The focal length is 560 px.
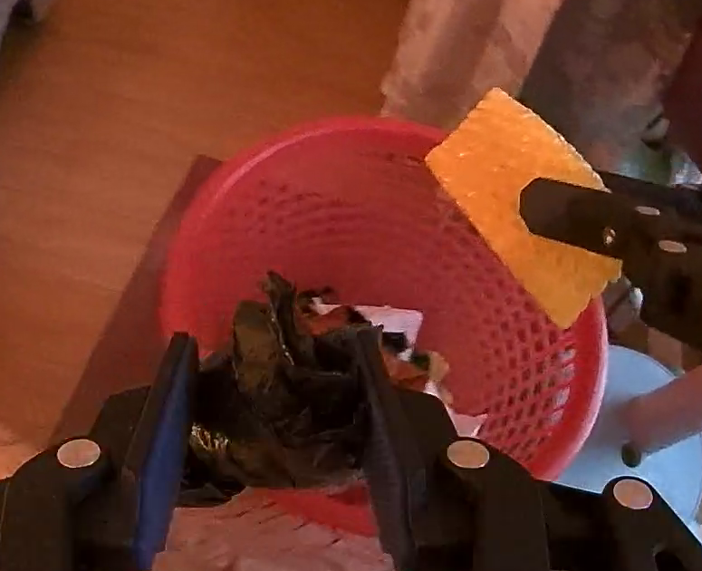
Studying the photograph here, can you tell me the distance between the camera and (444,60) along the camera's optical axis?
2.571ft

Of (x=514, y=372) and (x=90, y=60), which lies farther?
(x=90, y=60)

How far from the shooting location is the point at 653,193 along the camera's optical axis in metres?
0.165

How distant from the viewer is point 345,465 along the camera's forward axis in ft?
0.343

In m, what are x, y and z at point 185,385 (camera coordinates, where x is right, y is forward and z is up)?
(-0.030, 0.100, -0.019)

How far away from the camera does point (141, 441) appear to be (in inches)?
3.16

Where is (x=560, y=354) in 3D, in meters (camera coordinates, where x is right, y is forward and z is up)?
(0.107, 0.271, -0.037)

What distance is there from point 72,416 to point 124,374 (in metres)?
0.049

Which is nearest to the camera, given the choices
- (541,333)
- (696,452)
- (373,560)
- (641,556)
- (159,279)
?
(641,556)

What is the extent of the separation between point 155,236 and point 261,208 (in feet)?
0.611

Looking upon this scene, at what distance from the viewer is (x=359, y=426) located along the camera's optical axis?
102 mm

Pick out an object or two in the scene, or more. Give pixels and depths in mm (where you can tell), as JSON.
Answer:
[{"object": "pale blue stool", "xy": [649, 437], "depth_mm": 538}, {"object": "crumpled black plastic bag", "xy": [282, 403], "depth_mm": 100}, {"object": "yellow sleeve", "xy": [512, 181], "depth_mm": 183}, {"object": "red mesh basket", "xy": [341, 200]}]

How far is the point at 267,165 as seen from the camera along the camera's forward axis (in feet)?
0.860

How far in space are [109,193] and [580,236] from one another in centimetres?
85.5

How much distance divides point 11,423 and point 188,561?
2.229 feet

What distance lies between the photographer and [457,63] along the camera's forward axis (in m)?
0.784

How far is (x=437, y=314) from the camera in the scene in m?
0.366

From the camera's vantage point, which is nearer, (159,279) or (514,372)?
(514,372)
